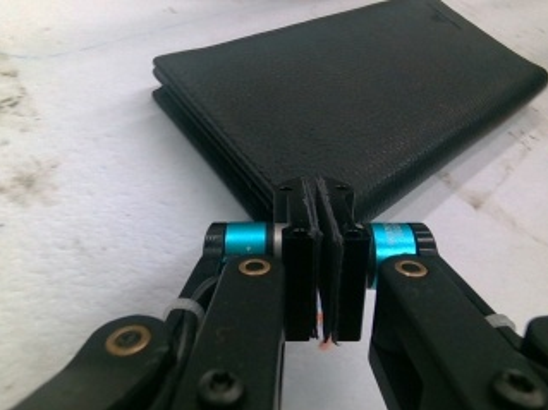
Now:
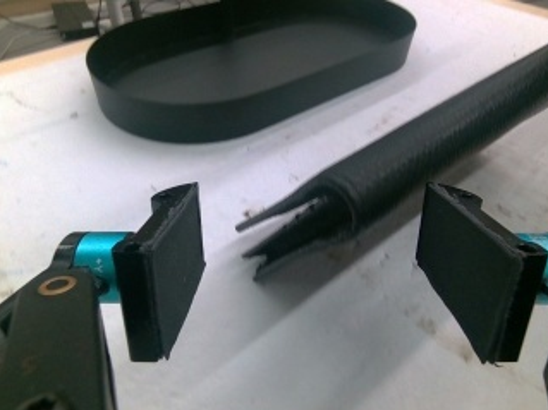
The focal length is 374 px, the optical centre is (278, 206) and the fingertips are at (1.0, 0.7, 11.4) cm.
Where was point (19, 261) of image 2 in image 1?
[21, 46]
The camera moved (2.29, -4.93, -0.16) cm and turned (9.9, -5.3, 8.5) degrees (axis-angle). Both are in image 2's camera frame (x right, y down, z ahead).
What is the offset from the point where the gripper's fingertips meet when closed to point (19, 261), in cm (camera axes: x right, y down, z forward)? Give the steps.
Match in image 1: (21, 46)
Lens distortion: small
Corrected for the turn = (21, 46) rotated by (-9.9, 5.3, -8.5) degrees = (65, 157)
Disparity in y = 157 - 261 = -104 px
Pixels from centre = 157 - 206 = -49 px
Depth = (focal length * move down - pixels from centre * move ahead) / disparity = (374 * (-4.93) - (-49) * (-0.16)) / (-104) = (-1843.82 - 7.84) / (-104) = -1851.66 / (-104) = 17.8 cm
Right of the camera ~ -12.5 cm
Down from the camera ~ 2.7 cm
From the fingertips = (right, down, depth) - fingertips = (-12.5, 2.7, 17.8) - (1.0, 0.7, 11.4) = (-13.5, 2.0, 6.4) cm
If I closed now, would that point be between the fingertips? no
